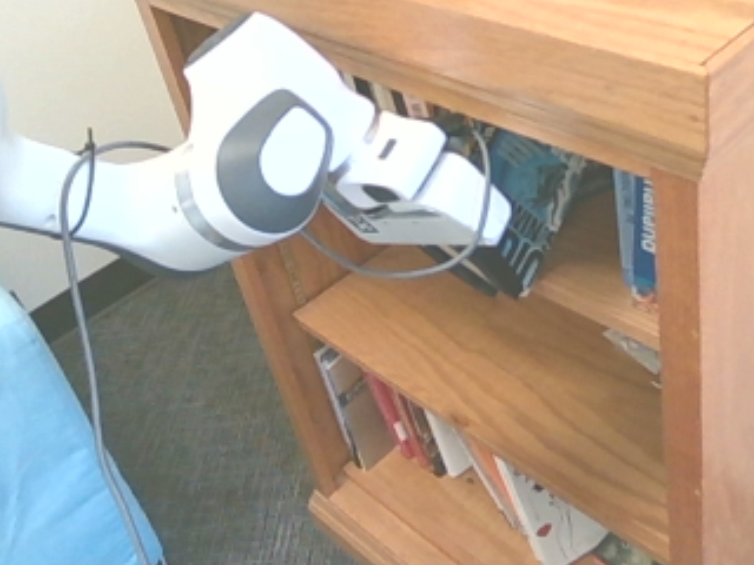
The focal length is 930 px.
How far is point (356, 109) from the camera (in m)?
0.731
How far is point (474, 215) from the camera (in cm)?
71.7
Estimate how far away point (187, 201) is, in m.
0.649
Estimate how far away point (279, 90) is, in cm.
67.2
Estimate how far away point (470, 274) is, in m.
0.847
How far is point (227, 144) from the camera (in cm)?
63.3
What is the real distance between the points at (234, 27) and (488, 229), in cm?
24.3
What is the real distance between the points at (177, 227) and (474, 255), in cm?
25.6
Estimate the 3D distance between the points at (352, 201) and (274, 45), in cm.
13.6
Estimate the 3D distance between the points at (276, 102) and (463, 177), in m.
0.153
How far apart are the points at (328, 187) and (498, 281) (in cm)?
18.6
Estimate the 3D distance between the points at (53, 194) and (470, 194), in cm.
29.7
